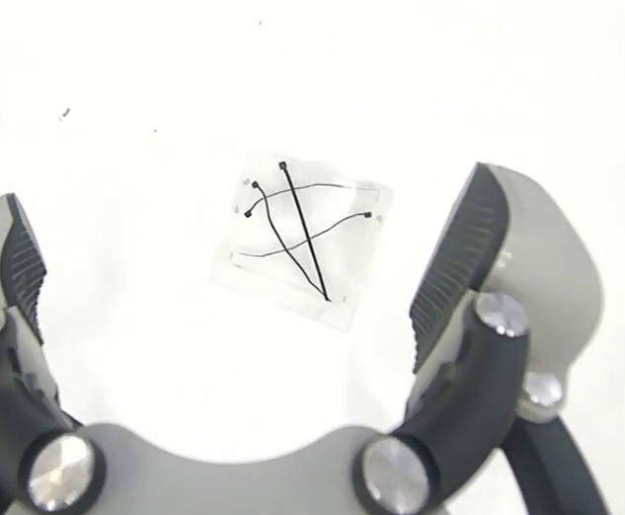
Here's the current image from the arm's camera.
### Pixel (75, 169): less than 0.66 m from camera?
Yes

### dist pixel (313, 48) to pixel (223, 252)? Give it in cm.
Close to 15.9 cm.

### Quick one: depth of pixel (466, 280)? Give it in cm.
I'd say 9.5 cm.

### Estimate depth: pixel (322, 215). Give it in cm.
Around 31.3 cm.

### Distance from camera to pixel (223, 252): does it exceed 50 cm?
No

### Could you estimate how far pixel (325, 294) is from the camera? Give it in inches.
Somewhere near 12.7 in.

